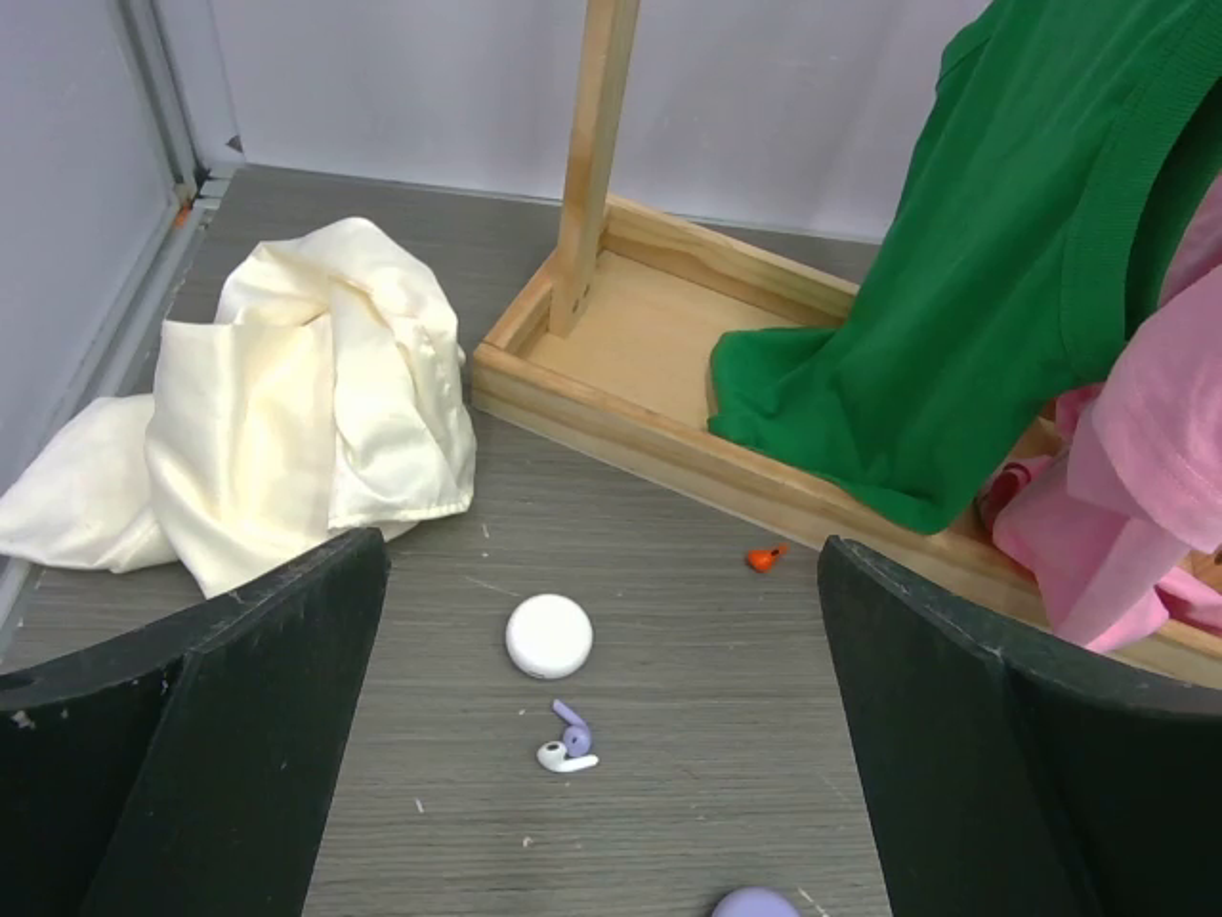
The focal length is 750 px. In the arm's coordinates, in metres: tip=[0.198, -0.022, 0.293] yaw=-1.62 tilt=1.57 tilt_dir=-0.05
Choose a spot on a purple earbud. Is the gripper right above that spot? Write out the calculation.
Purple earbud: at (579, 740)
Spot straight below the gripper: (511, 859)
Offset right in the picture ≈ 0.030 m
Offset up in the picture ≈ 0.057 m
Picture right, in the arm's axes = (cos(yaw), sin(yaw)) = (cos(-1.62), sin(-1.62)) = (-0.049, -0.999)
Picture up, in the arm's axes = (-sin(yaw), cos(yaw)) = (0.999, -0.049)
Move = offset right × picture right + offset up × picture up = 0.030 × (-0.049, -0.999) + 0.057 × (0.999, -0.049) = (0.055, -0.033) m
Goal = tip + move = (0.198, -0.022) + (0.055, -0.033) = (0.253, -0.055) m
Length of the move = √(0.055² + (-0.033)²) = 0.064 m
Lined up (within 0.02 m)? 0.064 ≥ 0.02, so no
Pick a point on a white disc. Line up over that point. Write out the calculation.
White disc: at (548, 635)
Spot straight below the gripper: (511, 859)
Offset right in the picture ≈ 0.011 m
Offset up in the picture ≈ 0.111 m
Picture right, in the arm's axes = (cos(yaw), sin(yaw)) = (cos(-1.62), sin(-1.62)) = (-0.049, -0.999)
Picture up, in the arm's axes = (-sin(yaw), cos(yaw)) = (0.999, -0.049)
Move = offset right × picture right + offset up × picture up = 0.011 × (-0.049, -0.999) + 0.111 × (0.999, -0.049) = (0.110, -0.016) m
Goal = tip + move = (0.198, -0.022) + (0.110, -0.016) = (0.308, -0.038) m
Length of the move = √(0.110² + (-0.016)²) = 0.111 m
Lined up already (within 0.02 m)? 0.111 ≥ 0.02, so no
